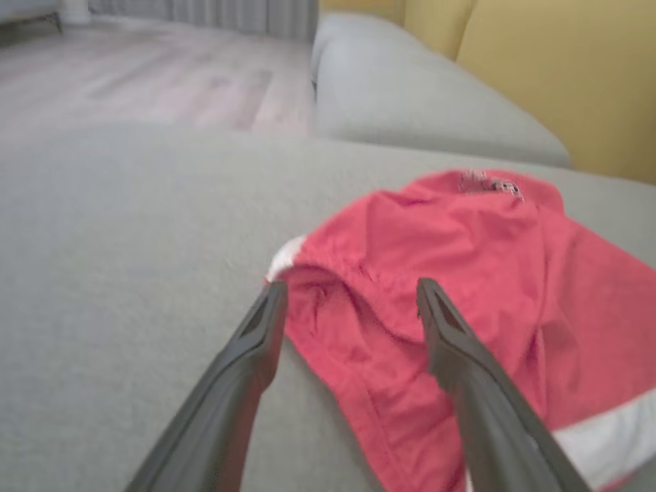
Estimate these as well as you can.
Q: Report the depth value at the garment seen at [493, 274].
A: 245 mm.
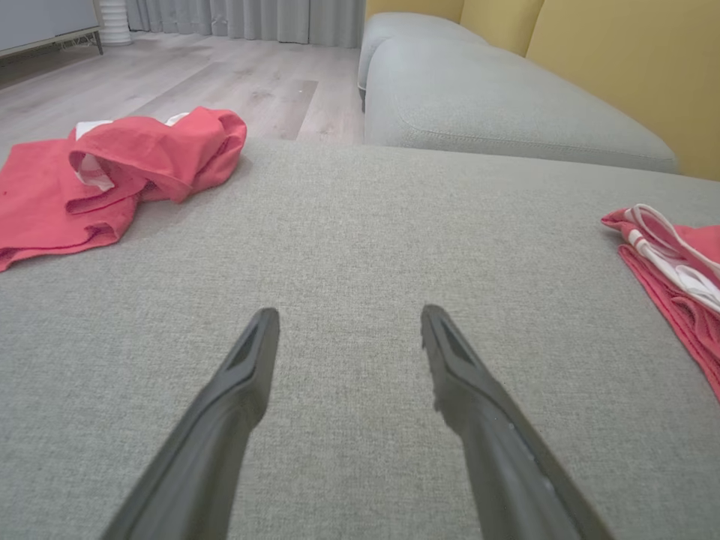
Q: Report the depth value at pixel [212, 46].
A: 2910 mm.
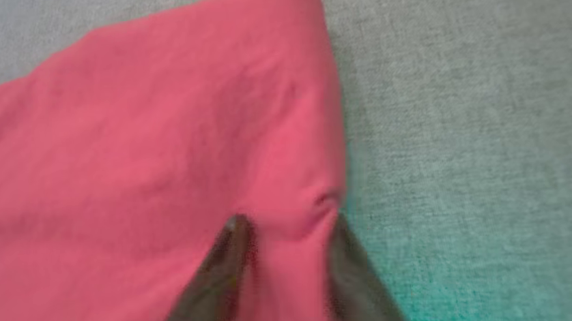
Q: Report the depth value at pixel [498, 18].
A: 115 mm.
